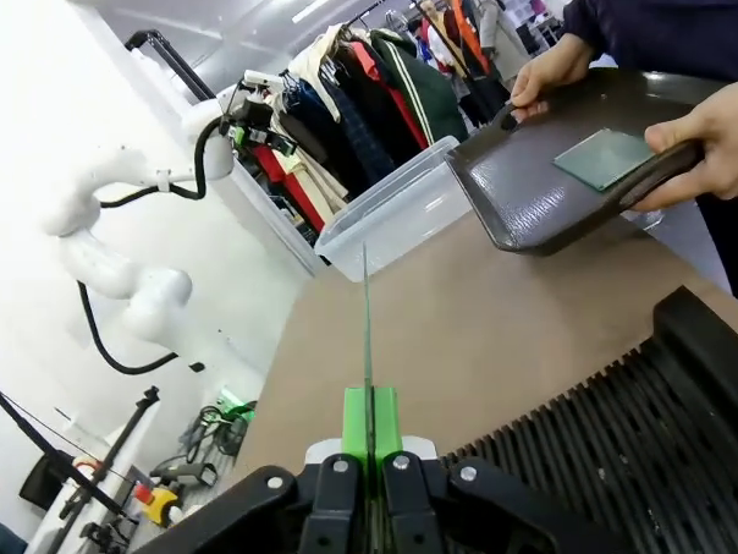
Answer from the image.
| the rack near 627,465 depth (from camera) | 21.4 cm |
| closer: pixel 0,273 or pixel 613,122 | pixel 613,122 |
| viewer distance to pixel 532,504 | 8.5 cm |
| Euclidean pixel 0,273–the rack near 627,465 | 324.8 cm |
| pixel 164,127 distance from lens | 180.3 cm |
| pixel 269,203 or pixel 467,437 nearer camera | pixel 467,437 |
